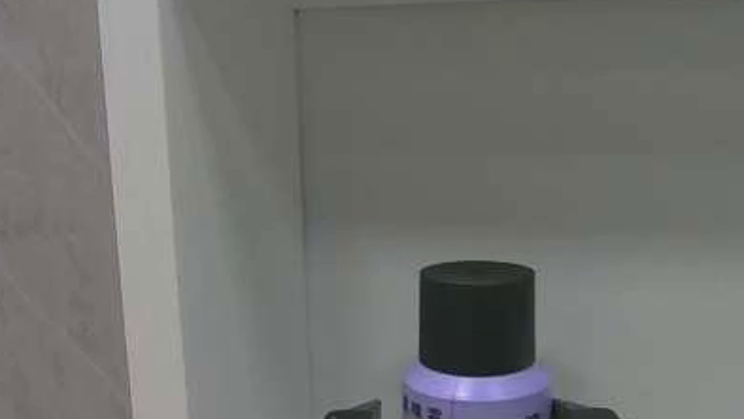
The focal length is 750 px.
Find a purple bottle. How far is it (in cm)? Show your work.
Position in the image: (474, 391)
Edges: (406, 375), (548, 375)
Size in the image = 548 - 406 = 142 px
True size ≈ 4.1 cm
Distance from the camera = focal length · true size / size in the image = 750 · 4.1 / 142 = 21.7 cm
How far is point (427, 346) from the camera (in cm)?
21.1
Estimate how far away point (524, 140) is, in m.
0.27
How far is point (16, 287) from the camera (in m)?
0.33
